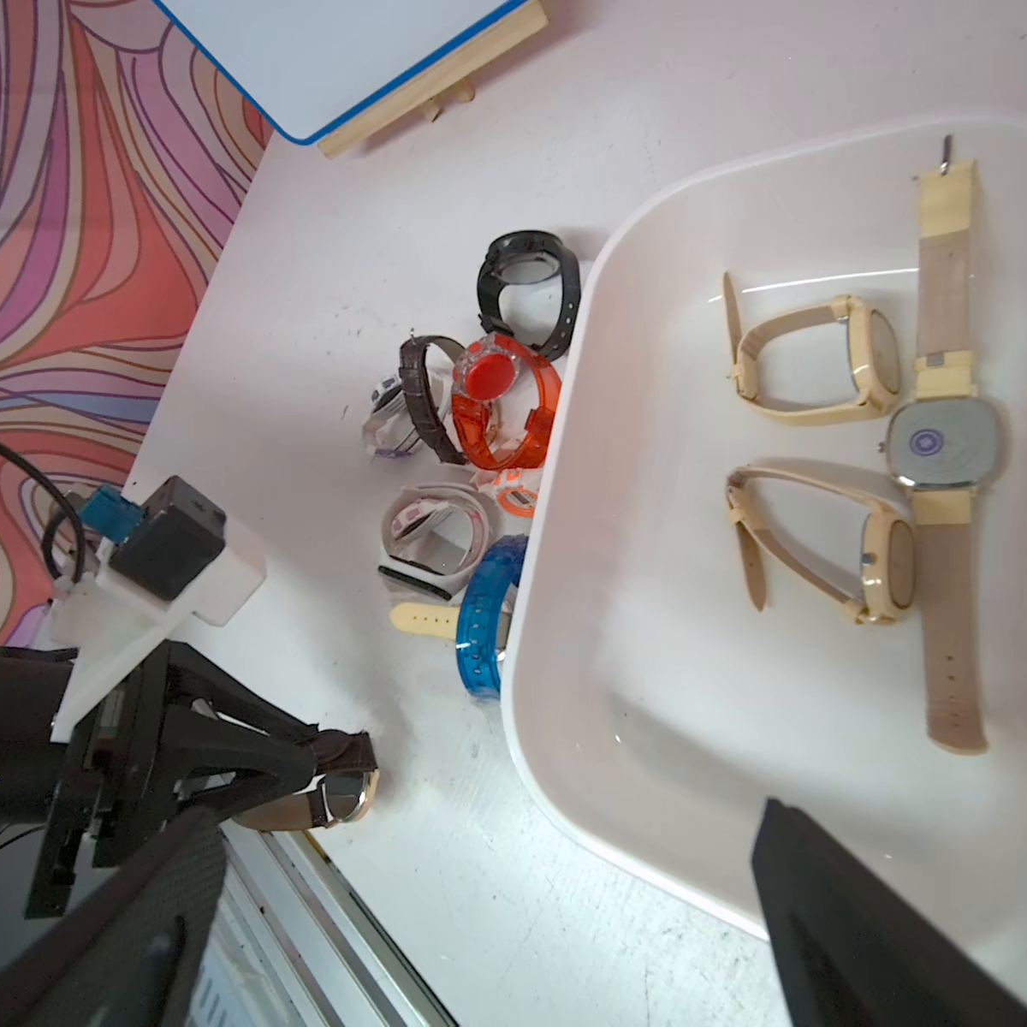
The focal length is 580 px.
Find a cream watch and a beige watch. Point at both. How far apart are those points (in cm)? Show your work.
Cream watch: at (943, 430), depth ≈ 21.5 cm
Beige watch: at (880, 604), depth ≈ 20.0 cm
Difference across the image ≈ 6.8 cm
Depth difference = 21.5 − 20.0 = 1.5 cm
Distance = √(difference across the image² + depth difference²) = √(6.8² + 1.5²) = 7.0 cm
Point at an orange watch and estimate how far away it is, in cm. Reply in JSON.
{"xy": [486, 372], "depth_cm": 32.4}
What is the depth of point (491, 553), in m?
0.27
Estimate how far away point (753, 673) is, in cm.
23.6
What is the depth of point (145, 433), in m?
0.69
